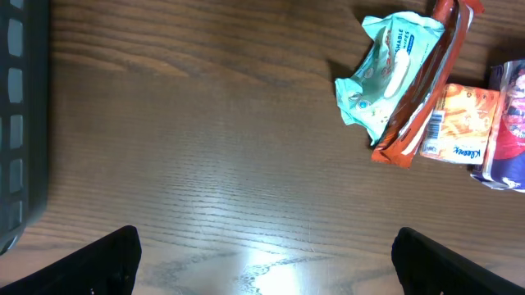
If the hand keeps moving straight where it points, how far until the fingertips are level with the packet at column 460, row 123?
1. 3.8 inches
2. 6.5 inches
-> 2
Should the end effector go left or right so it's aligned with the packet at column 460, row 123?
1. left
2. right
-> 2
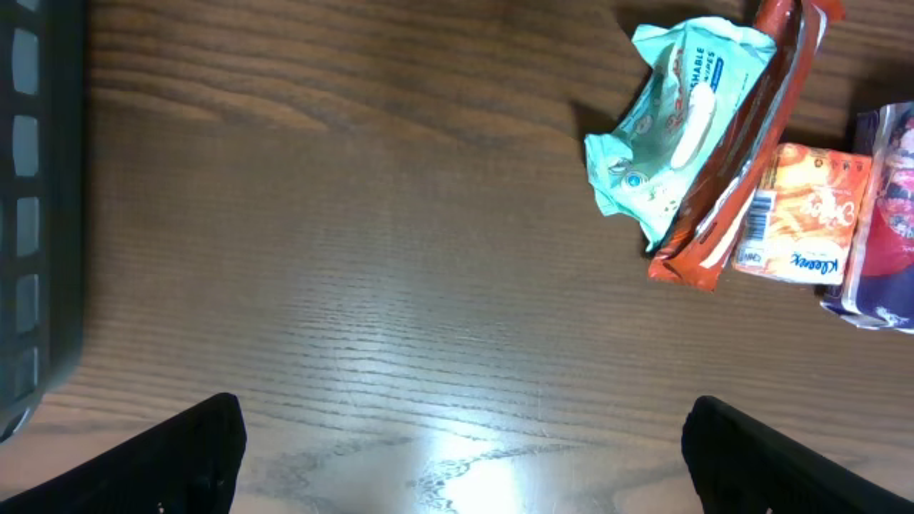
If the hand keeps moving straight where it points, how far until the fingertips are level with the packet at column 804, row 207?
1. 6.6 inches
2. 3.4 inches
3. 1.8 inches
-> 1
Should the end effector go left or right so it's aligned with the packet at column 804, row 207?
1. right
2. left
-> 1
